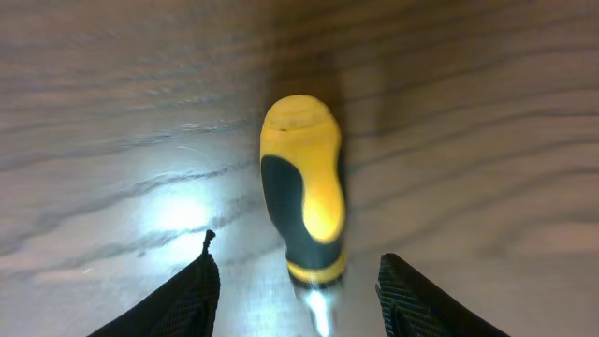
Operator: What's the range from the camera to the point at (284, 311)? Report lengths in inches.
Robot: 6.1 in
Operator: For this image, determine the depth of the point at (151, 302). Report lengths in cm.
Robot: 6.6 cm
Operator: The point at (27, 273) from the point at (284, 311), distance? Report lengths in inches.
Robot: 4.8 in
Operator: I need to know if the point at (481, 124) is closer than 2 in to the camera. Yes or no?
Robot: no
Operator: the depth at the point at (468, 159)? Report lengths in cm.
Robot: 12.6 cm
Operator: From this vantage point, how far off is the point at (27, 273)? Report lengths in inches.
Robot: 5.6 in
